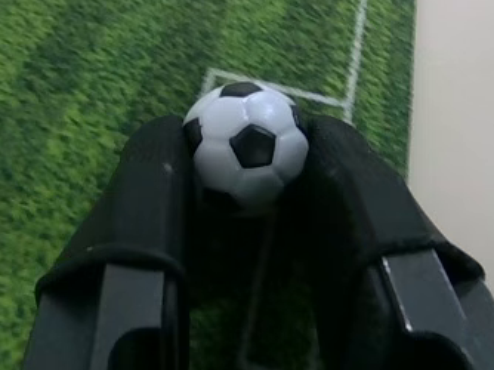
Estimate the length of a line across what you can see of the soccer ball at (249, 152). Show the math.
Real span ≈ 2.0 cm
Edge pixels: (230, 83), (266, 208)
Span in pixels = √((266 - 230)² + (208 - 83)²) = 130 px
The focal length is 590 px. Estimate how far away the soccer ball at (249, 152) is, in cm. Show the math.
Distance from the camera = focal length · real span / span in pixels = 590 · 2.0 / 130 = 9.1 cm
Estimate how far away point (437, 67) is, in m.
0.132
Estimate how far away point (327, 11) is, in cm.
14.1
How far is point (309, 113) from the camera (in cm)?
12.0
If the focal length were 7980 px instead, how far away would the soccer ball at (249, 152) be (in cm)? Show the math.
Distance from the camera = focal length · real span / span in pixels = 7980 · 2.0 / 130 = 122.8 cm
